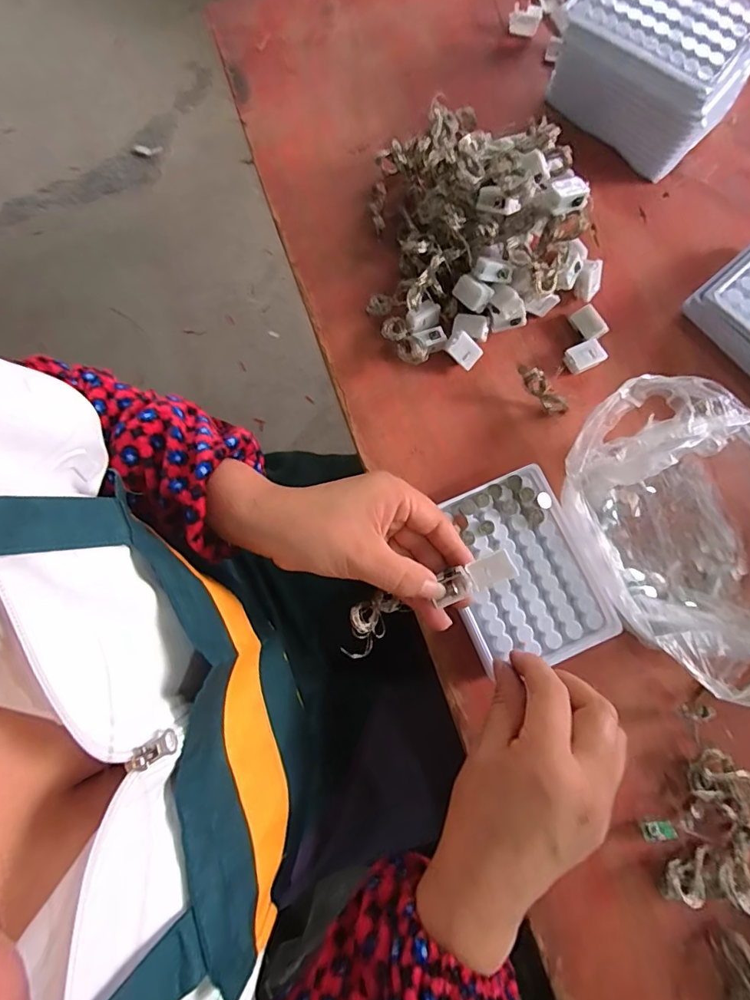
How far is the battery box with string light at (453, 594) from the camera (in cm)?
31.4
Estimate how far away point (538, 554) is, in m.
0.337
